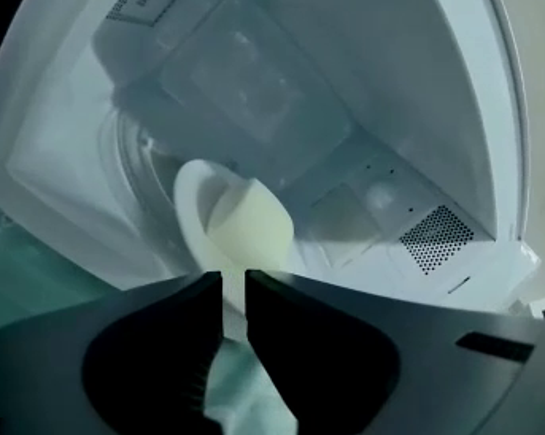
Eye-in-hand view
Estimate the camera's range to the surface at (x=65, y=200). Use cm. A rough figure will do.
about 9 cm
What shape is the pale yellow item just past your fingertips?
Rounded and smooth
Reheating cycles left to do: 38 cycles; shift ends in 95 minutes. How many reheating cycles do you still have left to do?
I have 38 cycles left to do.
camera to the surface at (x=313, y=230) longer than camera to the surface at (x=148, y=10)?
yes
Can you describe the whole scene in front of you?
My two dark gripper fingers are at the bottom of the view, reaching toward a white, box-like appliance interior. A white curved dish-like object and a smooth pale yellow item are just beyond my fingertips. There is a patch of small dark holes on one inner wall, and teal areas show near the lower edge of the view.
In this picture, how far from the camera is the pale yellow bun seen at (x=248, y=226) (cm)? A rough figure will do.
about 16 cm
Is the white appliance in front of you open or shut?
Open
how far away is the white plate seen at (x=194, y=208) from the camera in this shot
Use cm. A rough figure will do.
about 15 cm
